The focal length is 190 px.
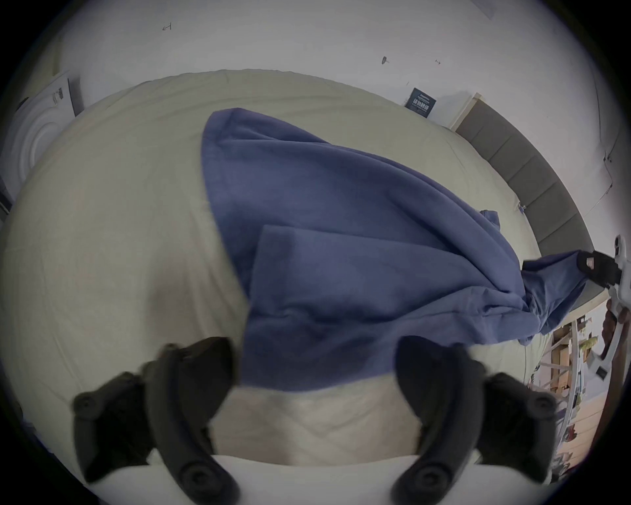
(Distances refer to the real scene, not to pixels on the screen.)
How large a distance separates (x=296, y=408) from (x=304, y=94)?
0.47 m

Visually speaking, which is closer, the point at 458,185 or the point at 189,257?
the point at 189,257

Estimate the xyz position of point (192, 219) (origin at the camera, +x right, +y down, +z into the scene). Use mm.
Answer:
(-94, -26, 121)

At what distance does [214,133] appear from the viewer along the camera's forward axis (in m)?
0.16

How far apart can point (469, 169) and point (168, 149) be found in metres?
0.68

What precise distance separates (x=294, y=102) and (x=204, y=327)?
1.171ft

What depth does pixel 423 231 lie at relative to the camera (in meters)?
0.18

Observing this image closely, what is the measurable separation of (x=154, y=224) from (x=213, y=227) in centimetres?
5.3

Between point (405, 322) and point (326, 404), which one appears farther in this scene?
point (405, 322)

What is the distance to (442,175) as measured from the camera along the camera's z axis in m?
0.28

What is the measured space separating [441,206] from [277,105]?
0.28 m

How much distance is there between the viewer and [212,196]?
0.434 ft

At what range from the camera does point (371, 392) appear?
0.328 ft

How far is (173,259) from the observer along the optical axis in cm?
10.4

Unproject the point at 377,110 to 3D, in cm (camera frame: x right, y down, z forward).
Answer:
(15.6, -36.2, 36.7)

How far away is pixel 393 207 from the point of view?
17.9 cm

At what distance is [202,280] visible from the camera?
0.345ft

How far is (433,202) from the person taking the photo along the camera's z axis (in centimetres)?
17.3

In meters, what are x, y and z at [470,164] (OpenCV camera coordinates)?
(0.510, -0.294, 0.431)

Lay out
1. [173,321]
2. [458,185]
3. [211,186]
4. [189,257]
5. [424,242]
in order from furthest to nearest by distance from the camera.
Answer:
[458,185], [424,242], [211,186], [189,257], [173,321]

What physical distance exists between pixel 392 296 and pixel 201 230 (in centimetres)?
15.2

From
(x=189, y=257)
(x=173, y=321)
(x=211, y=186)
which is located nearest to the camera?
(x=173, y=321)

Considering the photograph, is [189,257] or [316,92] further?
[316,92]
